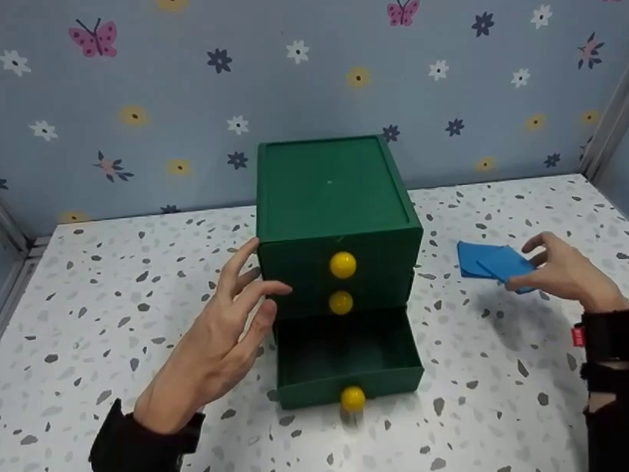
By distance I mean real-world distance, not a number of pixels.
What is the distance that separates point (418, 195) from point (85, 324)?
0.641 metres

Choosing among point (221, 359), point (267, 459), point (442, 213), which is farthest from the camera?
point (442, 213)

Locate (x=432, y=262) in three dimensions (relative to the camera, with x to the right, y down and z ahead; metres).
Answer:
(0.209, 0.047, 0.702)

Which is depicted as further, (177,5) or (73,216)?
(73,216)

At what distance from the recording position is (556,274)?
476 mm

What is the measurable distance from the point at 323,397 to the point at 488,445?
0.211 metres

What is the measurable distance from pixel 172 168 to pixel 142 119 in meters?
0.101

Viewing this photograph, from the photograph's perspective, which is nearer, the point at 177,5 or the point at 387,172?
the point at 387,172

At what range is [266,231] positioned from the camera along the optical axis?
17.84 inches

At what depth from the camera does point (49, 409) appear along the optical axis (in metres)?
0.555

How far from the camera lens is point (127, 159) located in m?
0.746

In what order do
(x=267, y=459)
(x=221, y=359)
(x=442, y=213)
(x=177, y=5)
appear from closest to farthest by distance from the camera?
(x=221, y=359) → (x=267, y=459) → (x=177, y=5) → (x=442, y=213)

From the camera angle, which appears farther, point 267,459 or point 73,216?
point 73,216

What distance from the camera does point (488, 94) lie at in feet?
2.455

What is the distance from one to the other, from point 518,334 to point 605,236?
31.4 cm

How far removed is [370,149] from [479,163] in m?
0.402

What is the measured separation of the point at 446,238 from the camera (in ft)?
2.430

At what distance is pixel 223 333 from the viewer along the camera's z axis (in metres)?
0.370

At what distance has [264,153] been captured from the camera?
561 mm

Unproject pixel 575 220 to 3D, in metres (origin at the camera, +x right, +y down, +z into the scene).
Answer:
(0.511, -0.031, 0.764)

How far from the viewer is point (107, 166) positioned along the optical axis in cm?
74.7

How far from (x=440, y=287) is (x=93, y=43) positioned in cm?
65.0

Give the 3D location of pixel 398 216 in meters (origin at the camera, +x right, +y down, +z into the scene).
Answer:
(0.097, -0.022, 0.459)
